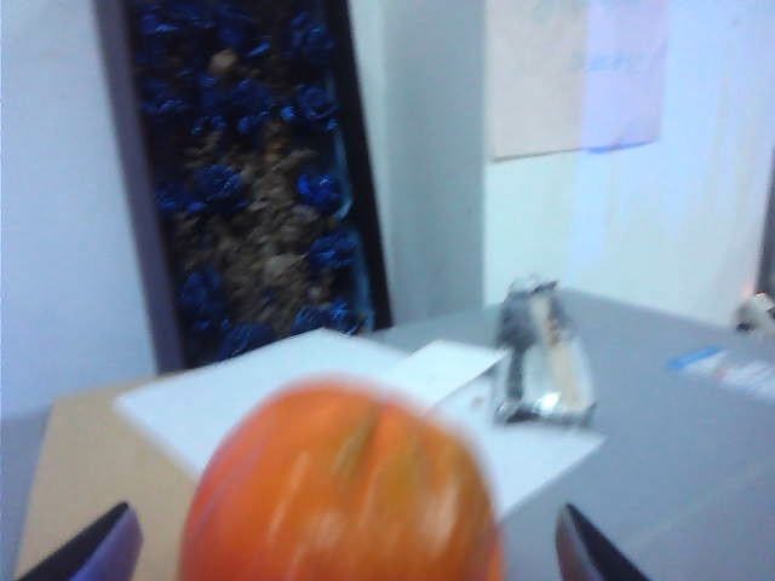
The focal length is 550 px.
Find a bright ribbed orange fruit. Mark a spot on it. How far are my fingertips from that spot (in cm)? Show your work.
Where the fingertips would meet: pixel (344, 511), depth ~ 9.5 cm
Bright ribbed orange fruit: pixel (334, 484), depth ~ 11.0 cm
Ahead = object depth - fingertip depth = 11.0 - 9.5 = 1.5 cm
Right of the fingertips ~ -0.3 cm
Down from the fingertips ~ 0.1 cm
Distance = sqrt(ahead**2 + right**2 + down**2) = sqrt(1.5**2 + (-0.3)**2 + 0.1**2) = 1.5 cm
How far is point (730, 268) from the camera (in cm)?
87.7
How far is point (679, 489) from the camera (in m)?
0.214
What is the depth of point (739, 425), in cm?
25.8
